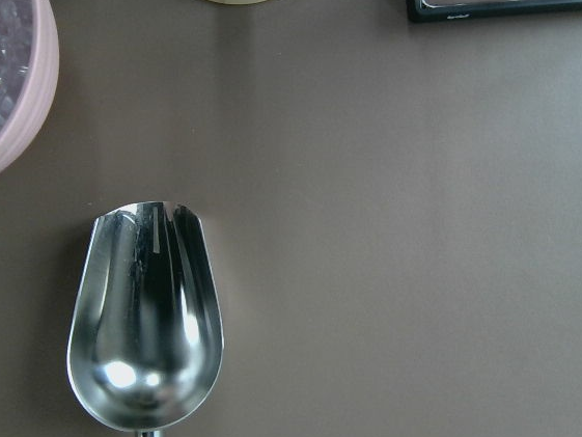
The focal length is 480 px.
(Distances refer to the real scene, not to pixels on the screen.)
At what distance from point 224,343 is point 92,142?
0.17 metres

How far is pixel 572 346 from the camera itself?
0.35 meters

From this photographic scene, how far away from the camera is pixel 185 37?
13.59 inches

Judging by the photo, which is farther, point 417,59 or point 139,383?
point 417,59

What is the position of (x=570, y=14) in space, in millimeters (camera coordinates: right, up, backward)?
(209, 153, -354)

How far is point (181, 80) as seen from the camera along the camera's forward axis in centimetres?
34.5

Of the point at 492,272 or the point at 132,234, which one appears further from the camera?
the point at 492,272

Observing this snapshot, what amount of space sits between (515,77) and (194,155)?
243mm

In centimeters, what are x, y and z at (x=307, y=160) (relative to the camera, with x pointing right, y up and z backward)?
(1.2, 4.2, -34.8)

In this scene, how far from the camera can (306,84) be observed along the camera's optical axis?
1.142ft

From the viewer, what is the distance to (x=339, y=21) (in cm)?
34.9

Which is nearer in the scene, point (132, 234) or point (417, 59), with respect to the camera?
point (132, 234)

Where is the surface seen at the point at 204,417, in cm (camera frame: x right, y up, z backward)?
(-6.2, -14.4, -34.6)

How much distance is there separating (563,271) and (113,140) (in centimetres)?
34.4

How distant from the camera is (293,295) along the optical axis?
0.35 m

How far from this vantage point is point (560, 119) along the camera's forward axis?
1.160 ft

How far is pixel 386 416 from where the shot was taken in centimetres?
35.0

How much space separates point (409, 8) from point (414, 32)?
0.66 inches

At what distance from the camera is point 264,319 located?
0.35 m

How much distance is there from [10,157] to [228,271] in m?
0.15

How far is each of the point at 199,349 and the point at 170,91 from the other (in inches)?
7.11
